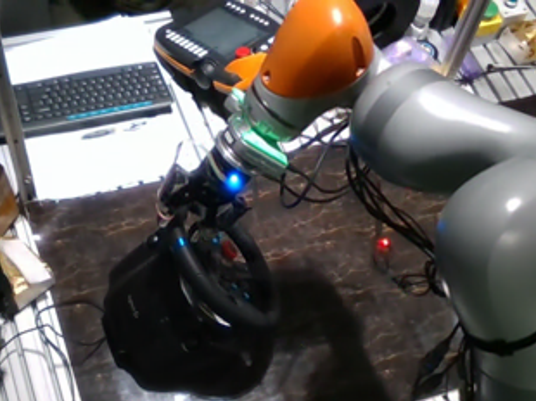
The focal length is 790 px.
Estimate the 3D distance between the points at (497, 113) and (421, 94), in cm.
8.6
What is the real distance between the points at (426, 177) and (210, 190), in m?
0.397
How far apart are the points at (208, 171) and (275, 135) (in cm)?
12.1
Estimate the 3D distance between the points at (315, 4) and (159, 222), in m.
0.410
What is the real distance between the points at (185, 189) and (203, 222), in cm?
6.6
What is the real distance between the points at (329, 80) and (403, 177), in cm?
20.0
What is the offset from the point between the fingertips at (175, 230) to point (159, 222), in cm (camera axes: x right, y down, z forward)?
-2.2, -1.1, -2.5
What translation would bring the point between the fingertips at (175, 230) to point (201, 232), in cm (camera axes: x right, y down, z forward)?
4.2, 0.3, -0.5
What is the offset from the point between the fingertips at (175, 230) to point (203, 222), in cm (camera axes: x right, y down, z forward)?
4.5, -1.4, -0.3
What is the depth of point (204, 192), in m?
1.188
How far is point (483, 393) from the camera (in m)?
0.932
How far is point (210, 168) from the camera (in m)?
1.157
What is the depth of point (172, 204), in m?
1.207
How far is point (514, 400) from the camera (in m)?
0.891
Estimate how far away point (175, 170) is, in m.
1.172
